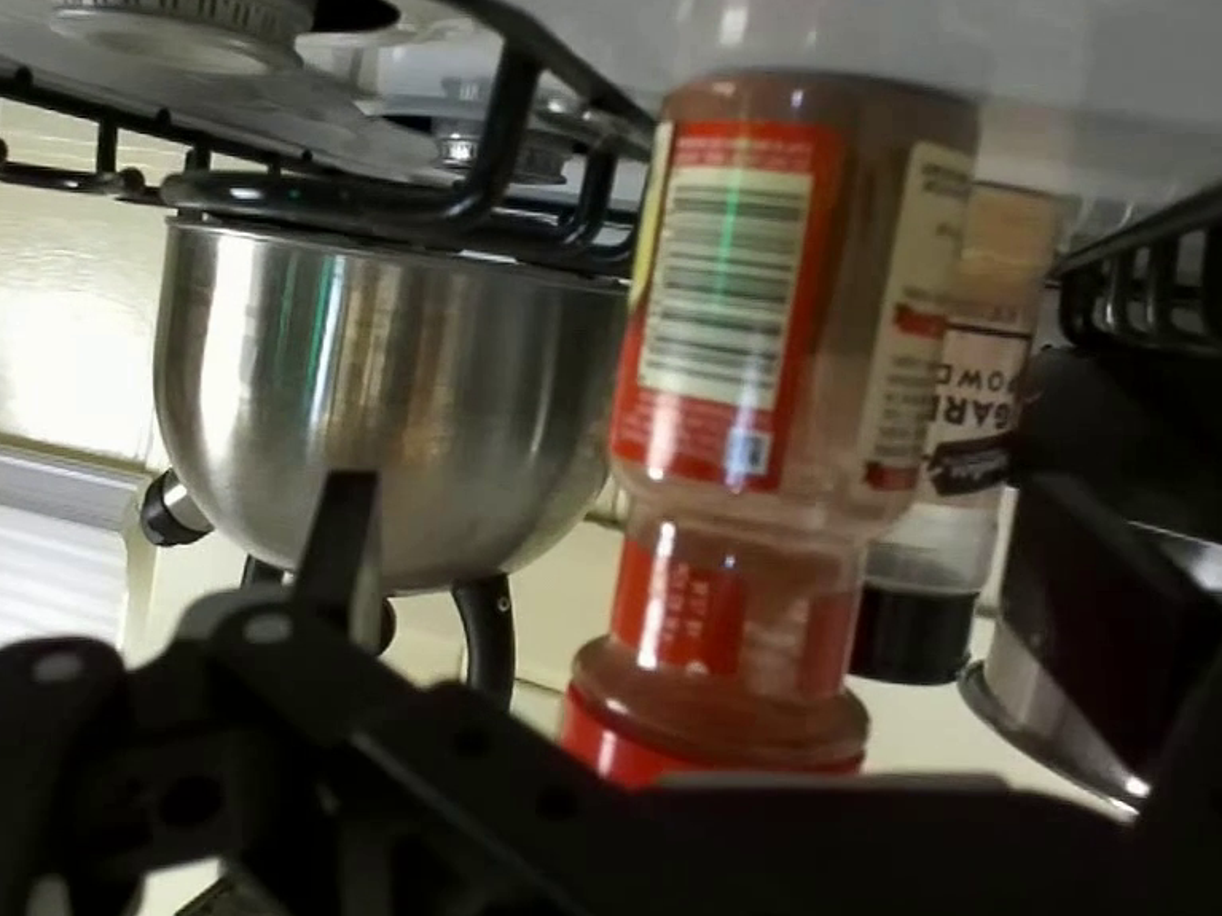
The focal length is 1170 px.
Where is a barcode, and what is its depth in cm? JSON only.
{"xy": [732, 242], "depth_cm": 15.6}
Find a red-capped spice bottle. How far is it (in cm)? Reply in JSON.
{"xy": [810, 163], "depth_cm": 15.1}
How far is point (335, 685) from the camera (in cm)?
10.3
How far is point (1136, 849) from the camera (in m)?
0.077
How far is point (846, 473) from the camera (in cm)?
15.6
